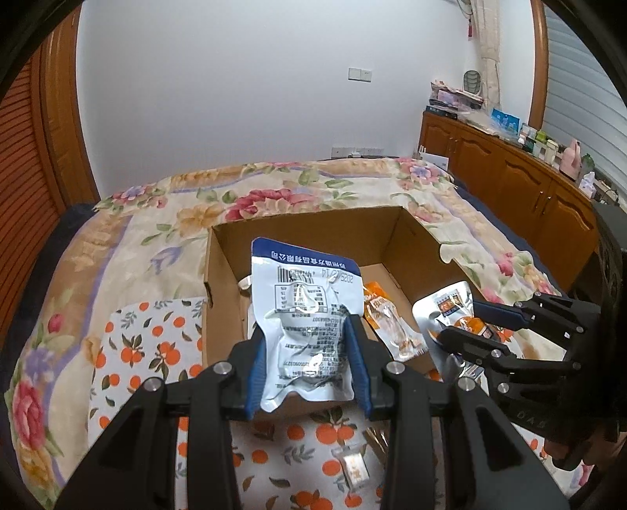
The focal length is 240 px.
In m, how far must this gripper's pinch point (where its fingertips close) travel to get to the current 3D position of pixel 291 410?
0.133

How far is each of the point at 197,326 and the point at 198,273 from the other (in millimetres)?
152

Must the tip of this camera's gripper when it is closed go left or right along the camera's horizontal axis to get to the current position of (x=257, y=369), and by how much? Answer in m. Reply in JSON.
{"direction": "left", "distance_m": 0.020}

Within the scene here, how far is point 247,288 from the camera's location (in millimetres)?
366

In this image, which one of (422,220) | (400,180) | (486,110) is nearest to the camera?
(422,220)

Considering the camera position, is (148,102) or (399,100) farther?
(399,100)

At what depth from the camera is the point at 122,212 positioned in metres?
0.577

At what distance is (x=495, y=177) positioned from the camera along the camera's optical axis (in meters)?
1.071

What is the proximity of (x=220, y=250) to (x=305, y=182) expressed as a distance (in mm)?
529

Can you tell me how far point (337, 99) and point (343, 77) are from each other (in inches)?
6.77

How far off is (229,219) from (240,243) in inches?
11.57

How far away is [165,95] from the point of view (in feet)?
3.392

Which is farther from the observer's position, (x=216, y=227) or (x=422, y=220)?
(x=422, y=220)

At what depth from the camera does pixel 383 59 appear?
1205 millimetres

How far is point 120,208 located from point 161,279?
16.26 inches

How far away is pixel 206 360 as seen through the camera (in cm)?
17.2

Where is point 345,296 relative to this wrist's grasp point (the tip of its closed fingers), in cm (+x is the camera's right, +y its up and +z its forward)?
(1.9, 1.5, 0.1)

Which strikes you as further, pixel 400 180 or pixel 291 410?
pixel 400 180

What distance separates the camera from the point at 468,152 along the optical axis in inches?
48.53

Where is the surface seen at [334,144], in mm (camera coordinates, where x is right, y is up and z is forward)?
(168, 848, 1609)

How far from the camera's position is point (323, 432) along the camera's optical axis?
231 millimetres

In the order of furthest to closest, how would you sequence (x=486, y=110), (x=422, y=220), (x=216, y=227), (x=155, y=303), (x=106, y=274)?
(x=486, y=110) → (x=422, y=220) → (x=106, y=274) → (x=155, y=303) → (x=216, y=227)

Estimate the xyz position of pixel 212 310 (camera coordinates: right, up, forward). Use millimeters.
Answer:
(-100, -51, 228)

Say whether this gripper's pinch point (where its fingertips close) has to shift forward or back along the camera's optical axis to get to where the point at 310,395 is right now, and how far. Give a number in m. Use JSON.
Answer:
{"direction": "back", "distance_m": 0.025}

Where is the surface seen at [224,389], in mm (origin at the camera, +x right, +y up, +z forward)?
(-30, -44, 70)

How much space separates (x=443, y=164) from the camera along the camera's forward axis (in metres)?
1.473

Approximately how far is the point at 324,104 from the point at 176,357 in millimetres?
1652
